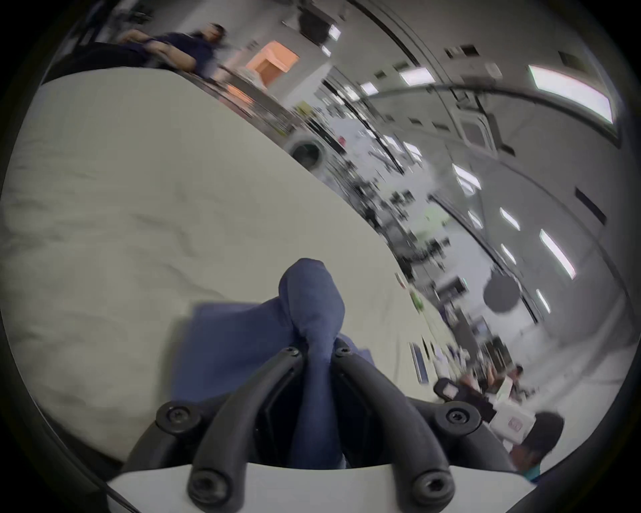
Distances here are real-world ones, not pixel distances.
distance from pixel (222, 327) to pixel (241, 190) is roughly thirty-one centimetres
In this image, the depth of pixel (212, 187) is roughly thirty-one centimetres.
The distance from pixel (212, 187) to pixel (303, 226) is twenty-seven centimetres.
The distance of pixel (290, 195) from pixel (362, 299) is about forty centimetres.
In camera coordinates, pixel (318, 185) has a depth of one hundred three centimetres.
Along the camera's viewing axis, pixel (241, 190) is thirty-nine centimetres out.
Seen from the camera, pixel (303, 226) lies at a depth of fifty-three centimetres.
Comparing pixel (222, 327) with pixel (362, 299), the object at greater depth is pixel (362, 299).
